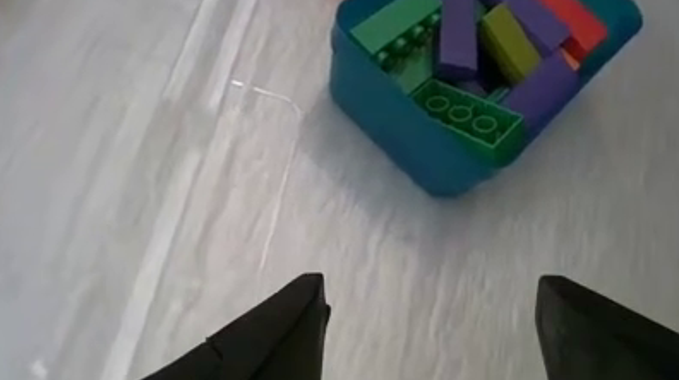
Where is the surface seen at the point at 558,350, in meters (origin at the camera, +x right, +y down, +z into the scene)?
(0.037, 0.027, 0.091)

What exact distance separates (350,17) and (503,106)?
4.11 inches

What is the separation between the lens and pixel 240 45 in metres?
0.366

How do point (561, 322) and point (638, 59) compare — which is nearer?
point (561, 322)

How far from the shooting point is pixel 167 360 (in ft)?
0.919

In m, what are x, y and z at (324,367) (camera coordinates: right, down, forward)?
(-0.008, 0.095, 0.295)

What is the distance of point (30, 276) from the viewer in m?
0.283

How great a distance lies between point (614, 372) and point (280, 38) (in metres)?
0.335

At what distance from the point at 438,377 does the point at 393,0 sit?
0.220 meters

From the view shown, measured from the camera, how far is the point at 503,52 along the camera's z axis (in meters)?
0.358

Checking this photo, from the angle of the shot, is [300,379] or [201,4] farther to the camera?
[201,4]

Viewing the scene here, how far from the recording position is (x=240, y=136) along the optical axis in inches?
13.35

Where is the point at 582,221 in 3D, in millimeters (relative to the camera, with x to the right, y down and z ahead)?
(163, 21, 365)

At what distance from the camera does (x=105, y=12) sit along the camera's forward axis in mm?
353

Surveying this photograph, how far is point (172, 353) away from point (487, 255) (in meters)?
0.191

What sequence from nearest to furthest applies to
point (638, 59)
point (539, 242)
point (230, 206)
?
point (230, 206), point (539, 242), point (638, 59)

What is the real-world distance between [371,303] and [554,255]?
128mm

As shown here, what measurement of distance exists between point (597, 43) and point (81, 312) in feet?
1.175

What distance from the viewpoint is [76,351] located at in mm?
274

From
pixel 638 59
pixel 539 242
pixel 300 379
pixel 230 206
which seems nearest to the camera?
pixel 300 379

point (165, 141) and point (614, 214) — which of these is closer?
point (165, 141)

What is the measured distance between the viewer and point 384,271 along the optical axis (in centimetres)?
32.3

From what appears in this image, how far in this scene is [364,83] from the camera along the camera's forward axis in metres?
0.318
